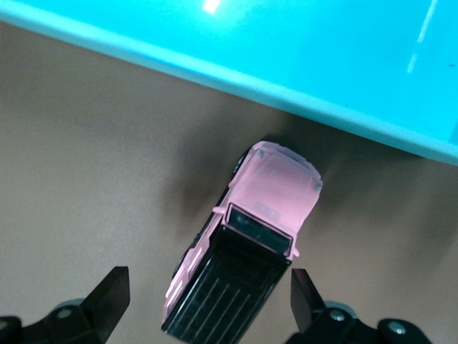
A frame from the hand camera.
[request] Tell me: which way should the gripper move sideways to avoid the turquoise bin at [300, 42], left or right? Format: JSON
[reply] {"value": "left"}
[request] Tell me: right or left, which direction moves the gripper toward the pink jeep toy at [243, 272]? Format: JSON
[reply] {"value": "right"}
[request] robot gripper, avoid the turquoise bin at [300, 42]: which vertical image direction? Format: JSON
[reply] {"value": "down"}
